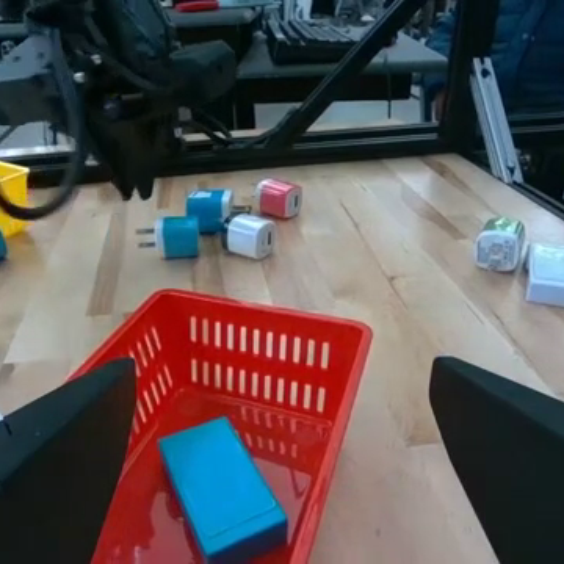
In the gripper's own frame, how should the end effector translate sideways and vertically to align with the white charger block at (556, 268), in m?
0.206 metres right / 0.051 metres down.
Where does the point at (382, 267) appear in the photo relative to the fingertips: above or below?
Above.
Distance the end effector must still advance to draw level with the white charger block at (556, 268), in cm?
Approx. 23.2 centimetres.
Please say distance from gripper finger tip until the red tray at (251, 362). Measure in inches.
Approx. 6.0 inches.
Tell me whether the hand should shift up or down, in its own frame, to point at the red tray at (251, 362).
Down.
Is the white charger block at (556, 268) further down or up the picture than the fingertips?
Up.
